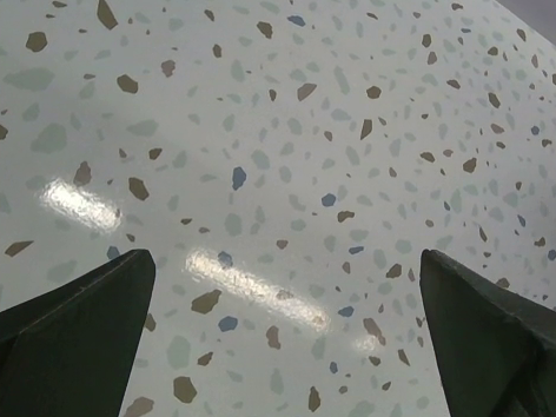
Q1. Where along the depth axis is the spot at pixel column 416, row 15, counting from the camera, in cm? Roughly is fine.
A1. 52 cm.

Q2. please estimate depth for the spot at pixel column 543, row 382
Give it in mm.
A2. 72 mm.

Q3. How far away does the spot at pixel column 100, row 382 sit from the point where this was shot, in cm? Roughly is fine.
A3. 12 cm.

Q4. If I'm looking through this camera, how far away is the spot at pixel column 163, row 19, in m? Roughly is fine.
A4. 0.42 m.

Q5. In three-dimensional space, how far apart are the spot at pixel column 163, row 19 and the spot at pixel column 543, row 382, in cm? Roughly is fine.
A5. 43 cm.

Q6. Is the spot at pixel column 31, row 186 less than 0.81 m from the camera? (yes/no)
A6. Yes.

